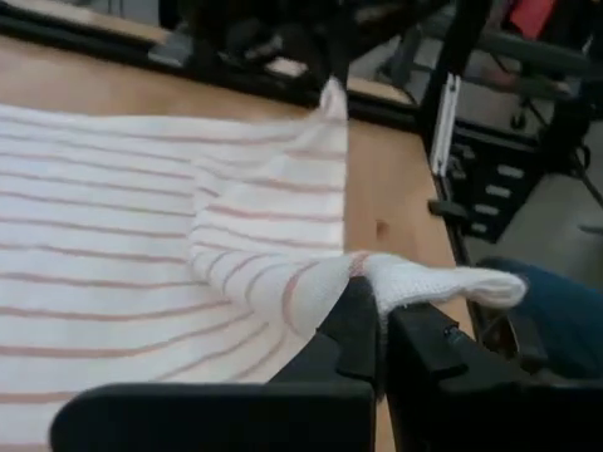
Operator: Measure the straight-line distance from the point at <47, 30> to the point at <229, 173>. (Unit: mm) Answer in JSON.
Robot: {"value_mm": 401}
Operator: distance from camera to the point at <229, 173>? (Unit: mm) Answer in JSON.
Robot: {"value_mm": 477}
Operator: How far does the point at <271, 399> lie from the point of view of this shot? (Unit: mm) Answer in JSON.
Robot: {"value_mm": 35}
